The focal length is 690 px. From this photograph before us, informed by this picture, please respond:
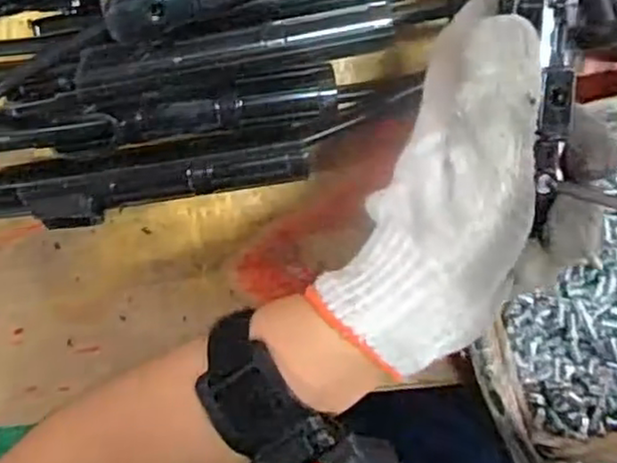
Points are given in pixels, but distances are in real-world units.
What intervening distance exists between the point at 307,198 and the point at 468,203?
13.4 centimetres

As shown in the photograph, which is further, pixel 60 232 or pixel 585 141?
pixel 60 232

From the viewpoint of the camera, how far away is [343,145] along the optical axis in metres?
0.39

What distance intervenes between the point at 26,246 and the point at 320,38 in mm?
204

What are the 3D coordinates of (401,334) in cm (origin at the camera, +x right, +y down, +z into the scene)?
(3.5, 3.9, 28.5)

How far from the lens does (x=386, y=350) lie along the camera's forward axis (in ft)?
0.95

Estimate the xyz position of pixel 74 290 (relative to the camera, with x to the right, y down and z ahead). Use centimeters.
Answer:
(-13.5, 3.5, 39.1)

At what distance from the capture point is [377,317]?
283 mm

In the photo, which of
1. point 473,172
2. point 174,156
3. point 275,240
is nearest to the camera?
point 473,172

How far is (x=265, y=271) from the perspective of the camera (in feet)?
1.30

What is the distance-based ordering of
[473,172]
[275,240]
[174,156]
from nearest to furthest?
[473,172]
[174,156]
[275,240]

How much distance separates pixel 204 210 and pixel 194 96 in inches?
2.86

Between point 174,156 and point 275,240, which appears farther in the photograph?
point 275,240

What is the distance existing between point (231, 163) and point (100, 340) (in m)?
0.13

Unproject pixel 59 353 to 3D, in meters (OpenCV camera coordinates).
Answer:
(-0.146, 0.071, 0.398)

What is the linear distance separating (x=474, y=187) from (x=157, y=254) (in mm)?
192

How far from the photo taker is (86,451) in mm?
317

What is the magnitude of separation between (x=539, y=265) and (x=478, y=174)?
0.180ft

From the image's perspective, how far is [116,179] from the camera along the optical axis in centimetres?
35.5

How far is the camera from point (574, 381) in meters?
0.39

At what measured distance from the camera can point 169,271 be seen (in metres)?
0.39

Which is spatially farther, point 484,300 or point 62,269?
point 62,269

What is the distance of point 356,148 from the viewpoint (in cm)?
38.8
